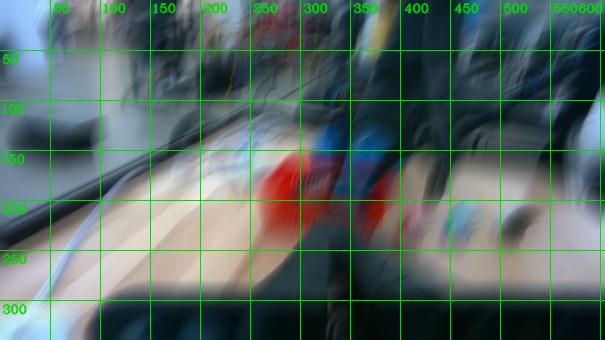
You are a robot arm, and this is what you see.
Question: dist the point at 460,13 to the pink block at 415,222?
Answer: about 0.235 m

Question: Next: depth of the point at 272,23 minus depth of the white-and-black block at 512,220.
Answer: about 4.369 m

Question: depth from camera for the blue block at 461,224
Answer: about 0.390 m

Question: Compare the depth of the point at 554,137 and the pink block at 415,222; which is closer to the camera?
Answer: the pink block at 415,222

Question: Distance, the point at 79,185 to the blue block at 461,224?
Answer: about 2.479 m

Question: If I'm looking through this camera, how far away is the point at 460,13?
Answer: about 0.249 m

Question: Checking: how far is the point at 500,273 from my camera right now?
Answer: about 0.344 m

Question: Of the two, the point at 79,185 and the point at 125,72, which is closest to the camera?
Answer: the point at 79,185

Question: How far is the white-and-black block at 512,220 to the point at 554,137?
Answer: about 0.355 m

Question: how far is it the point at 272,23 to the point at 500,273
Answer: about 5.125 m

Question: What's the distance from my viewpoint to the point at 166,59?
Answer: about 3.989 m

